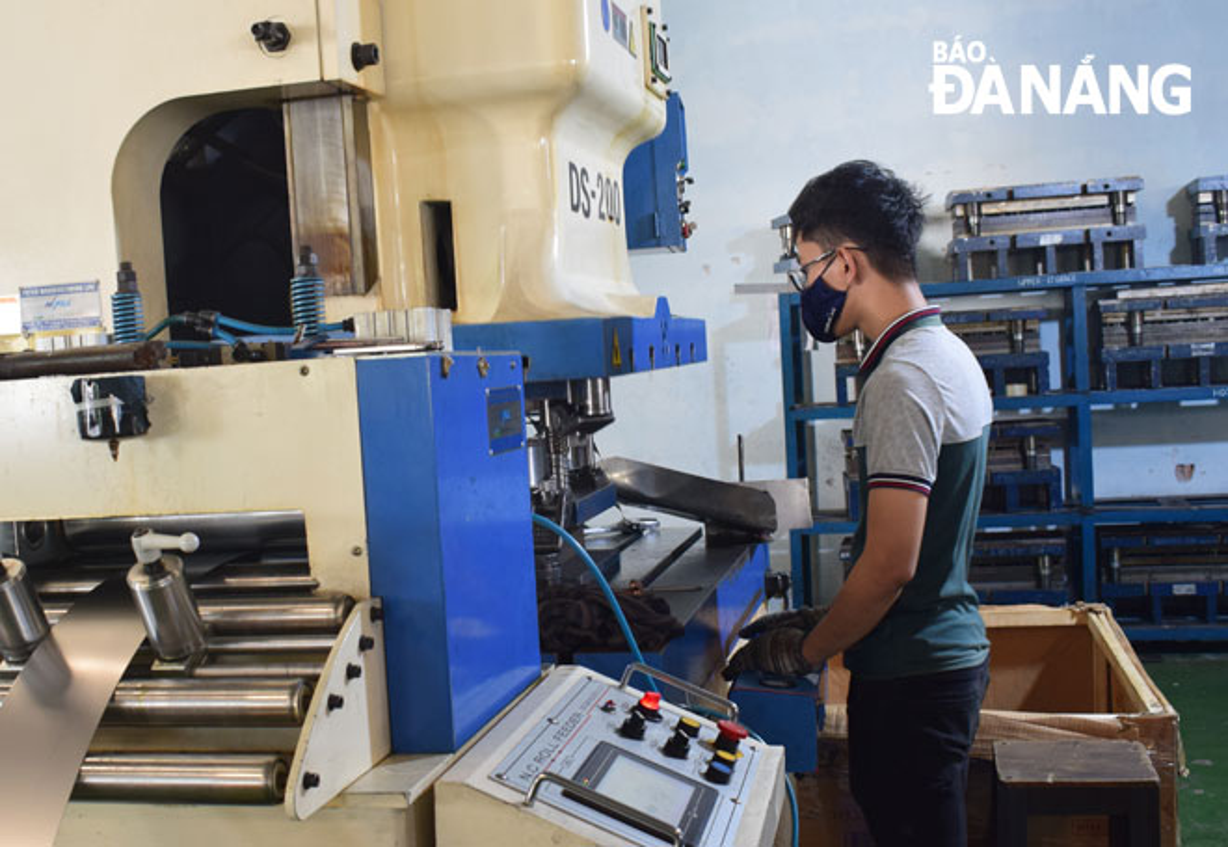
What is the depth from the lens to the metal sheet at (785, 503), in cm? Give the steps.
Edge pixels: (745, 484), (808, 484)
Real span across the view ~ 15.0 cm
Span in the image = 808 - 745 = 63 px
Focal length ~ 1090 px
Depth = focal length * real span / span in the image = 1090 * 15.0 / 63 = 259.5 cm
